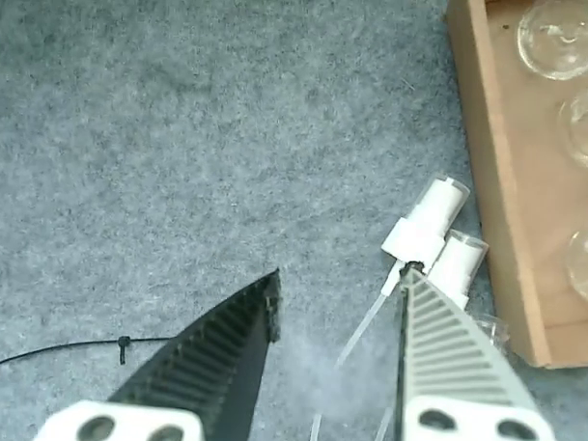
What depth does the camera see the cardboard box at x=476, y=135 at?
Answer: The depth is 181 mm.
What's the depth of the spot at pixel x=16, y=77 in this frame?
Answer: The camera is 227 mm from the spot at pixel x=16, y=77.
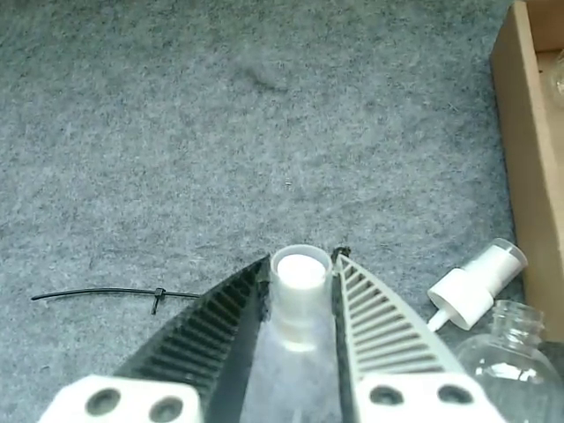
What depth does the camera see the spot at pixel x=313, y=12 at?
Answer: The depth is 247 mm.
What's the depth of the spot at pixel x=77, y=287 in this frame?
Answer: The camera is 225 mm from the spot at pixel x=77, y=287.
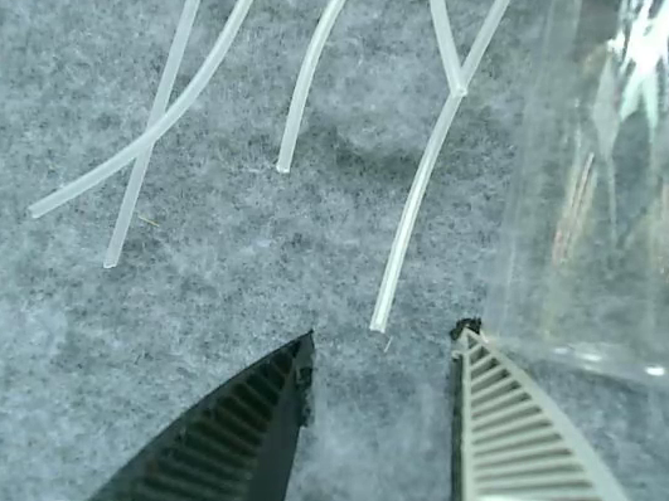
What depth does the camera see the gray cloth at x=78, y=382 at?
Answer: The depth is 144 mm.
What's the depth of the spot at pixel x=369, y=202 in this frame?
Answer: The camera is 137 mm from the spot at pixel x=369, y=202.
